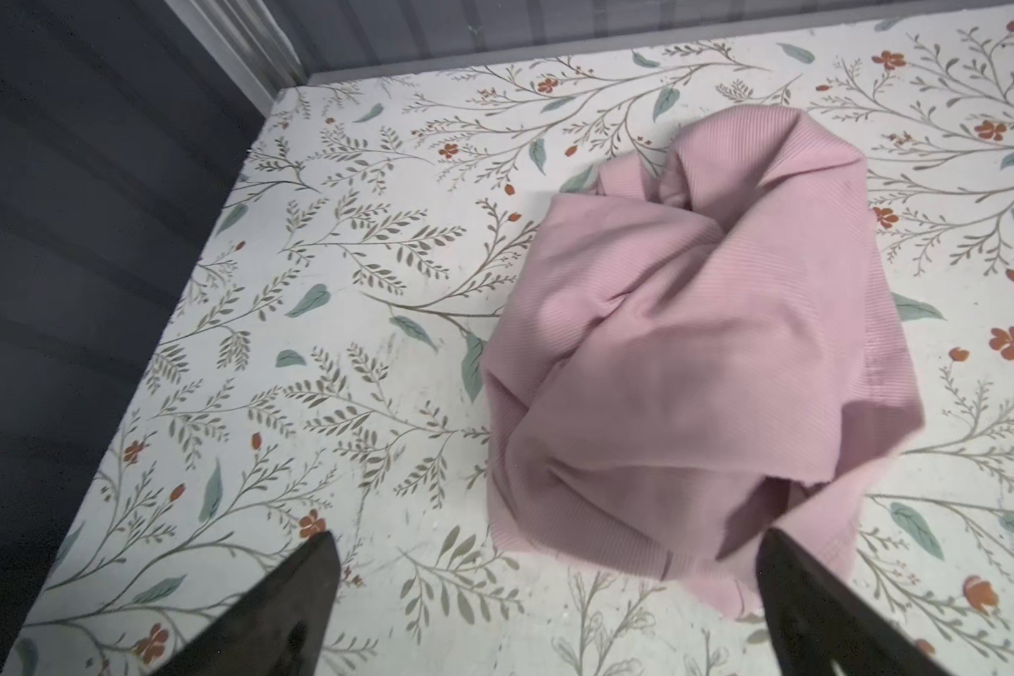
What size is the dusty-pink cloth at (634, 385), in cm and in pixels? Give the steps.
Physical span ≈ 19.9 cm
Edges: (492, 419), (899, 323)
Apparent span = √((899 - 492)² + (419 - 323)²) = 418 px
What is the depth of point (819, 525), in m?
0.150
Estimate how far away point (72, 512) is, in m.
0.279
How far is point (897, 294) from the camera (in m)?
0.220
